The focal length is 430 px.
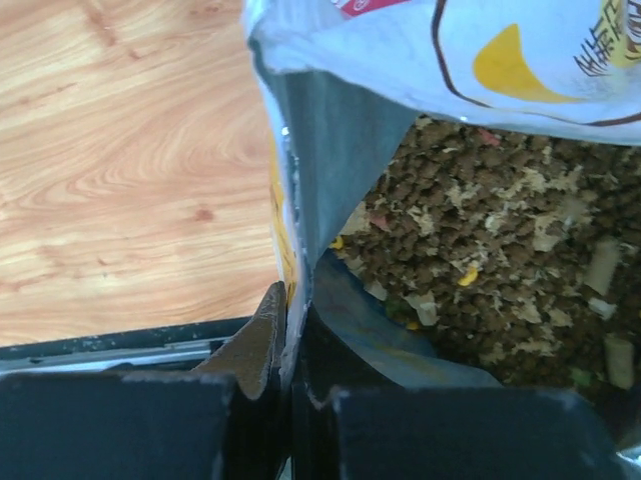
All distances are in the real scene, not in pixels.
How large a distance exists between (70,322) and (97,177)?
19.4cm

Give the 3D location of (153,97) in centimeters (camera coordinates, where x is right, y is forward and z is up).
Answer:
(-13.6, 34.3, 11.6)

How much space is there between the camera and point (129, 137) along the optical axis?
0.361m

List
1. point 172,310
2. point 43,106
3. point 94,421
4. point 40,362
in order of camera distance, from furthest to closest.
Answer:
1. point 40,362
2. point 172,310
3. point 43,106
4. point 94,421

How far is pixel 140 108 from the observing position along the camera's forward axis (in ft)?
1.143

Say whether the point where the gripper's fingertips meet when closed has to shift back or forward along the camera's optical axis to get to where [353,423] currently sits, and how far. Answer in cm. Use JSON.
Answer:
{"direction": "back", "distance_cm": 11.2}

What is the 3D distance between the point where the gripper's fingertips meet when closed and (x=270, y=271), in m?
0.265

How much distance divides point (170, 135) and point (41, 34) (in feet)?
0.411

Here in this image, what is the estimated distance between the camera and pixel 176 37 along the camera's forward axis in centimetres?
32.1

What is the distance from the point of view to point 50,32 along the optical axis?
1.072 feet

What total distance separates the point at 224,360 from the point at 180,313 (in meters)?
0.386

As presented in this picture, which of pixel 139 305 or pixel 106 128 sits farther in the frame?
pixel 139 305

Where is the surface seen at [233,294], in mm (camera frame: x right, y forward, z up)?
(-87, 428, -55)

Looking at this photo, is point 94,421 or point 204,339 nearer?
point 94,421

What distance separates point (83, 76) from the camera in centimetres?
34.1

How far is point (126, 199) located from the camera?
0.390 metres

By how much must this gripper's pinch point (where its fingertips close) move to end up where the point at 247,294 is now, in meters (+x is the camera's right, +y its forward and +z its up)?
(-0.061, 0.277, -0.035)

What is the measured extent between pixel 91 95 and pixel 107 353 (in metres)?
0.298

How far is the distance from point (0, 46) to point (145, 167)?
0.487 feet

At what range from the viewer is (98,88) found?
34.4 cm

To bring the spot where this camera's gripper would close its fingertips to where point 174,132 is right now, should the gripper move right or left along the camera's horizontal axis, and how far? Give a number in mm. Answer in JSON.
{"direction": "left", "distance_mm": 111}

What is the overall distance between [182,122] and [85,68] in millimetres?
88

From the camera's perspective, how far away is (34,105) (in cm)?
35.6

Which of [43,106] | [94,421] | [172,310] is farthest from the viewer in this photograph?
[172,310]

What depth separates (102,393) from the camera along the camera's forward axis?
33 millimetres

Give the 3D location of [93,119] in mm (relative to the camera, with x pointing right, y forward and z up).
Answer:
(-194, 357, 103)
